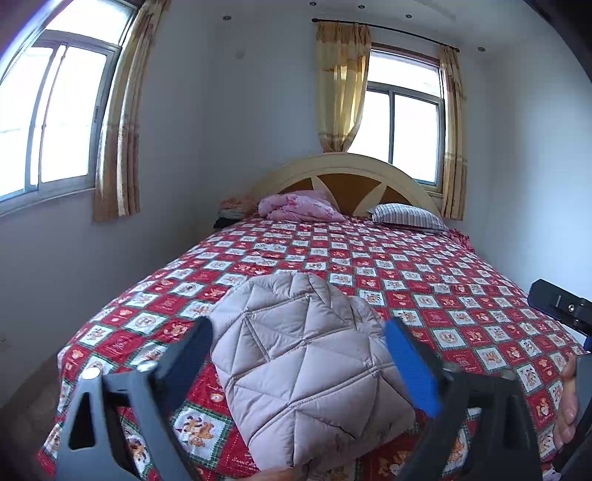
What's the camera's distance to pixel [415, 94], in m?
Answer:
1.63
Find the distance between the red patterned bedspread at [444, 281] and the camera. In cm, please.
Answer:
77
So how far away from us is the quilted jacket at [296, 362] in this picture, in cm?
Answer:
25
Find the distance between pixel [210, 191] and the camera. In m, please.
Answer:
2.18
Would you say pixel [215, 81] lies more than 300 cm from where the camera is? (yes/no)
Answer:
No
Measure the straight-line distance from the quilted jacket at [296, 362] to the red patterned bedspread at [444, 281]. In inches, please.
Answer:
31
